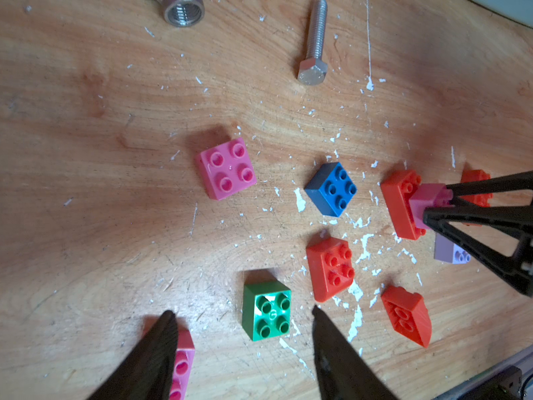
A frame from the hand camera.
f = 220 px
measured fingertip distance to the green brick at <266, 312> = 72 millimetres
